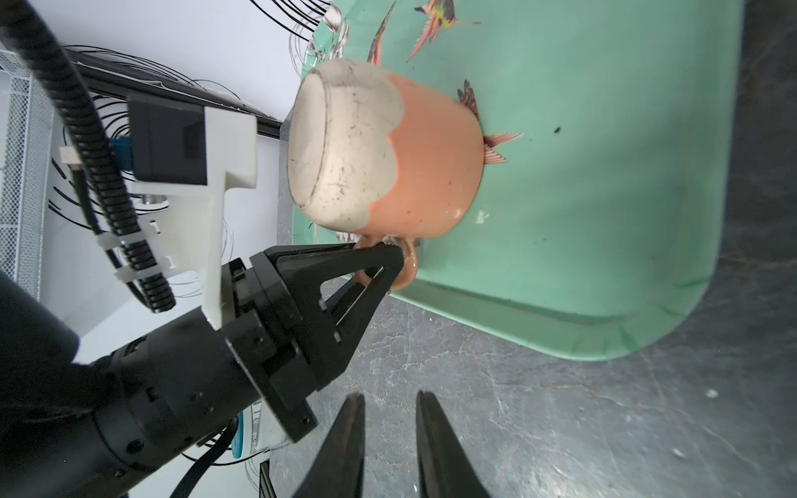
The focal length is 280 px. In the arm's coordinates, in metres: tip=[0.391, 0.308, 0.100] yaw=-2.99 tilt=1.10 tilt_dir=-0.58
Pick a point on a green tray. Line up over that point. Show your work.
Green tray: at (604, 194)
Going straight down, the gripper lands at: (531, 371)
Error right in the image ≈ 0.042 m
Error up in the image ≈ 0.076 m
Image right, in the arm's axes = (cos(yaw), sin(yaw)) = (cos(-2.99), sin(-2.99)) = (-0.989, -0.151)
Image up, in the arm's axes = (-sin(yaw), cos(yaw)) = (0.151, -0.989)
Move = error right * image right + error up * image up = 0.042 * (-0.989, -0.151) + 0.076 * (0.151, -0.989) = (-0.030, -0.082) m
Target = tip + move = (0.391, 0.308) + (-0.030, -0.082) = (0.361, 0.226) m
Distance to move = sqrt((-0.030)^2 + (-0.082)^2) = 0.087 m
Lined up before moving (within 0.02 m)? 0.087 >= 0.02, so no
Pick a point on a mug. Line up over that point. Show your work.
Mug: at (388, 159)
Going straight down, the gripper lands at: (531, 371)
Error right in the image ≈ -0.023 m
Error up in the image ≈ 0.097 m
Image right, in the arm's axes = (cos(yaw), sin(yaw)) = (cos(-2.99), sin(-2.99)) = (-0.989, -0.151)
Image up, in the arm's axes = (-sin(yaw), cos(yaw)) = (0.151, -0.989)
Move = error right * image right + error up * image up = -0.023 * (-0.989, -0.151) + 0.097 * (0.151, -0.989) = (0.037, -0.092) m
Target = tip + move = (0.391, 0.308) + (0.037, -0.092) = (0.428, 0.216) m
Distance to move = sqrt(0.037^2 + (-0.092)^2) = 0.099 m
Lined up before moving (within 0.02 m)? 0.099 >= 0.02, so no
